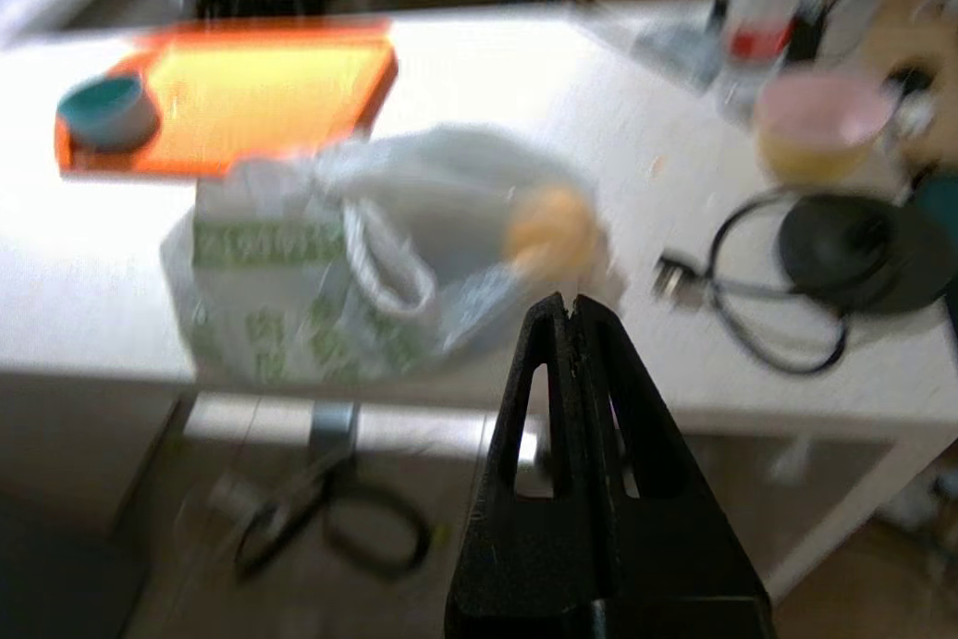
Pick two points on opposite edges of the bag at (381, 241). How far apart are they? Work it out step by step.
True size ≈ 18.3 cm
Endpoints: (363, 142), (405, 372)
Size in pixels = sqrt((405 - 363)^2 + (372 - 142)^2) = 234 px
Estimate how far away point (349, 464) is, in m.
1.35
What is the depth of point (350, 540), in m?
1.24
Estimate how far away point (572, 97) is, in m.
0.72
